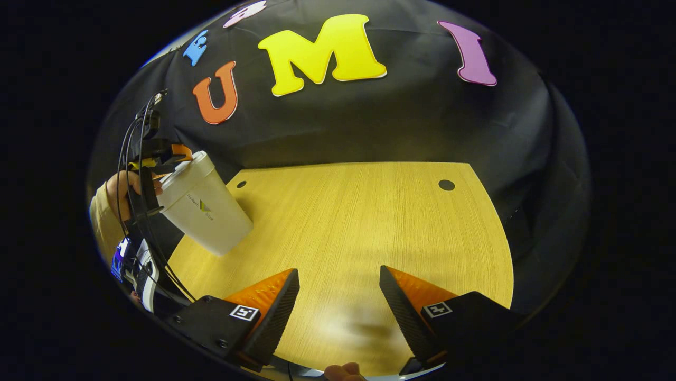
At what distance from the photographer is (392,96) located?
406 millimetres

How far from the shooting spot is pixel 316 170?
711mm

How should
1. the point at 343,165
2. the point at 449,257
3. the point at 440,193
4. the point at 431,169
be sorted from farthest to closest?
the point at 343,165, the point at 431,169, the point at 440,193, the point at 449,257

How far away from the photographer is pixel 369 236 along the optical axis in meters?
0.418

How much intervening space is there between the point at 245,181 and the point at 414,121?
80.4cm

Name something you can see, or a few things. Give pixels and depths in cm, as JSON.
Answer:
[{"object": "garbage bin", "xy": [204, 209], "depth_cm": 33.9}]

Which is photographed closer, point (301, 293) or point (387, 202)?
point (301, 293)

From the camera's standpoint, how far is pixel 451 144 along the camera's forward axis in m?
0.486

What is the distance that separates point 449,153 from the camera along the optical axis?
523 mm

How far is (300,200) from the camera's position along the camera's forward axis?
576mm

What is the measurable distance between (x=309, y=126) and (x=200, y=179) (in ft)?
1.350

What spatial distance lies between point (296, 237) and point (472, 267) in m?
0.476

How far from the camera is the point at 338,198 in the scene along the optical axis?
549mm

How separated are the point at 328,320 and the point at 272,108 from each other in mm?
729

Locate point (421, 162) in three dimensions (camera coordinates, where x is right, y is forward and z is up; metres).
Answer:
(0.335, 0.627, 0.153)

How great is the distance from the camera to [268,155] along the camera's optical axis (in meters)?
0.721

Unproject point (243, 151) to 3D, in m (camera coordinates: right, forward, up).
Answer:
(-0.477, 0.727, 0.246)

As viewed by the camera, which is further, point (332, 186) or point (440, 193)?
point (332, 186)
